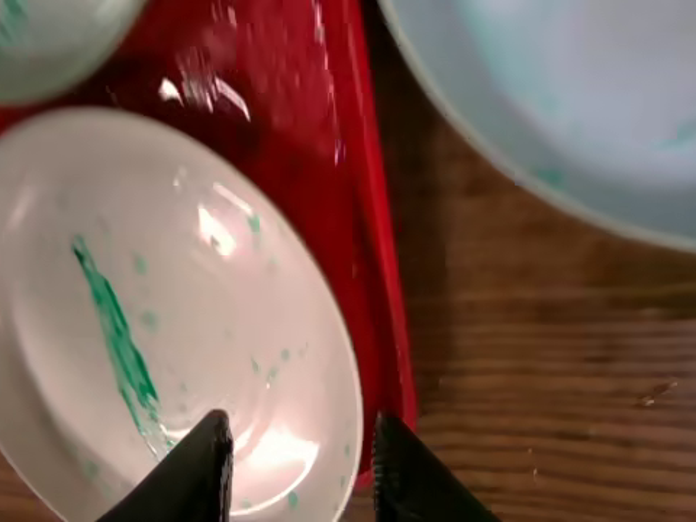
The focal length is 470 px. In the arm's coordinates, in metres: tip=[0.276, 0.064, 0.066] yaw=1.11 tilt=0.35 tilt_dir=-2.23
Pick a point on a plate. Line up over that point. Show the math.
Plate: pixel (118, 342)
Where the gripper would land: (377, 286)
Gap right in the picture ≈ -0.112 m
Gap up in the picture ≈ -0.042 m
Picture right, in the arm's axes = (cos(yaw), sin(yaw)) = (cos(1.11), sin(1.11)) = (0.445, 0.896)
Picture up, in the arm's axes = (-sin(yaw), cos(yaw)) = (-0.896, 0.445)
Move = gap right × picture right + gap up × picture up = -0.112 × (0.445, 0.896) + (-0.042) × (-0.896, 0.445) = (-0.012, -0.119) m
New position = tip + move = (0.276, 0.064) + (-0.012, -0.119) = (0.264, -0.055) m
Length of the move = √((-0.012)² + (-0.119)²) = 0.120 m
Lined up before moving (within 0.02 m)? 0.120 ≥ 0.02, so no
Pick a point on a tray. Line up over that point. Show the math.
Tray: pixel (239, 70)
Where the gripper would land: (377, 286)
Gap right in the picture ≈ -0.050 m
Gap up in the picture ≈ 0.070 m
Picture right, in the arm's axes = (cos(yaw), sin(yaw)) = (cos(1.11), sin(1.11)) = (0.445, 0.896)
Picture up, in the arm's axes = (-sin(yaw), cos(yaw)) = (-0.896, 0.445)
Move = gap right × picture right + gap up × picture up = -0.050 × (0.445, 0.896) + 0.070 × (-0.896, 0.445) = (-0.085, -0.014) m
New position = tip + move = (0.276, 0.064) + (-0.085, -0.014) = (0.191, 0.050) m
Length of the move = √((-0.085)² + (-0.014)²) = 0.086 m
Lined up before moving (within 0.02 m)? 0.086 ≥ 0.02, so no
